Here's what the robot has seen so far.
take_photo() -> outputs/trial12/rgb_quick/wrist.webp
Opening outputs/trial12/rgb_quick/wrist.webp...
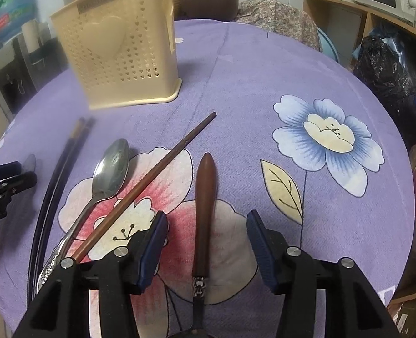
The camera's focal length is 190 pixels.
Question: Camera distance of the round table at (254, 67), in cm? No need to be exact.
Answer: 27 cm

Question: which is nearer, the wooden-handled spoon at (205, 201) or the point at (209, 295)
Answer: The point at (209, 295)

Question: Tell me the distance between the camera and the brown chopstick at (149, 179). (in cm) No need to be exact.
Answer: 15 cm

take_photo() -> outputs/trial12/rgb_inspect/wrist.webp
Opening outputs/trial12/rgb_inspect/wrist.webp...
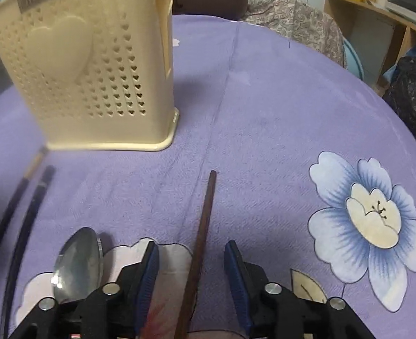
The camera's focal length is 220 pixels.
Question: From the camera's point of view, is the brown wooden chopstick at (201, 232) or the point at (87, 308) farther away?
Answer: The brown wooden chopstick at (201, 232)

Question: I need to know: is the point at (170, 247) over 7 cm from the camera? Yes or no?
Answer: Yes

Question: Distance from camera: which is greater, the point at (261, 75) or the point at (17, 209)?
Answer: The point at (261, 75)

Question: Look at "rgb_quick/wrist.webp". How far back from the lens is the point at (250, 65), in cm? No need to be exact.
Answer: 27 cm

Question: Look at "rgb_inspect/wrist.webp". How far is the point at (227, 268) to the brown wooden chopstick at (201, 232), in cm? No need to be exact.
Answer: 3 cm

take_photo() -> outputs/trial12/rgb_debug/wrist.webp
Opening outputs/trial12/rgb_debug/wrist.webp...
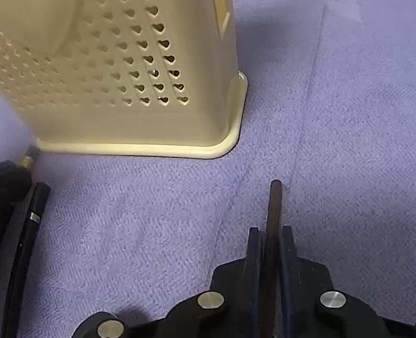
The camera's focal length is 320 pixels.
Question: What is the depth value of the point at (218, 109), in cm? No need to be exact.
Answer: 14 cm

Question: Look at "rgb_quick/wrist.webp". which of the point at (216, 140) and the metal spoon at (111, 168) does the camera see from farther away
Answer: The point at (216, 140)

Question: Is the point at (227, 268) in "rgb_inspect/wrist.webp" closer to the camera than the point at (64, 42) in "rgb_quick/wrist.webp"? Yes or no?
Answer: Yes

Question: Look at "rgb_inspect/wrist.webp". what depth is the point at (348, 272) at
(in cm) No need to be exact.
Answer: 11 cm

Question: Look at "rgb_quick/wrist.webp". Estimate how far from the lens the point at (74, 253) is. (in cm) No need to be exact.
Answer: 11 cm

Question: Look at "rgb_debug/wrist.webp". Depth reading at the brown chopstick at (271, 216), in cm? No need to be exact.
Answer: 13 cm

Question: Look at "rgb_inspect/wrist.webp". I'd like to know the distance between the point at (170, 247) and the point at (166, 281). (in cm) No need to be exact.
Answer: 2 cm

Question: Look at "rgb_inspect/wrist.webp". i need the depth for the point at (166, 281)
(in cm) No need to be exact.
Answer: 11 cm

